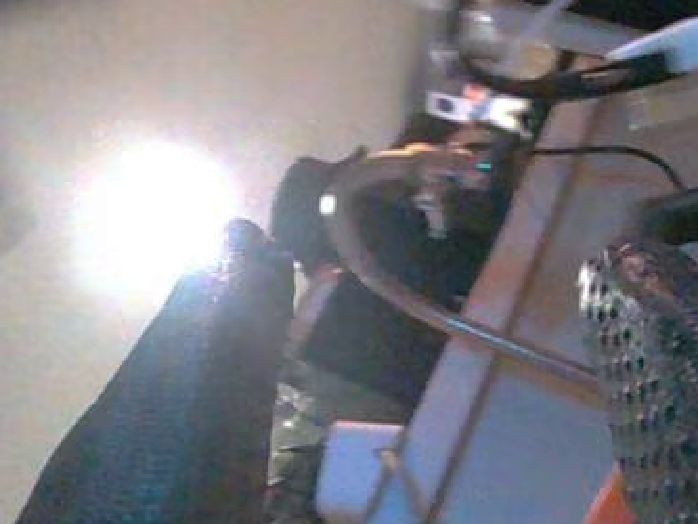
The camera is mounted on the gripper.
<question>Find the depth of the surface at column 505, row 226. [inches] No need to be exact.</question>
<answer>Roughly 27in.</answer>
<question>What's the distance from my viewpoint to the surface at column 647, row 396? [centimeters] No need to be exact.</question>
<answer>Roughly 8cm.</answer>
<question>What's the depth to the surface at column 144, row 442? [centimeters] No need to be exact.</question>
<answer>Roughly 7cm.</answer>
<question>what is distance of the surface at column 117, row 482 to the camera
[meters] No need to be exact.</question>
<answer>Roughly 0.06m.</answer>
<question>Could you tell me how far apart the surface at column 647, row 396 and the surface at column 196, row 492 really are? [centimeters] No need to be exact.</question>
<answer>Roughly 5cm.</answer>
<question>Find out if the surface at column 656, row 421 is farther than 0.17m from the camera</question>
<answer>Nope.</answer>
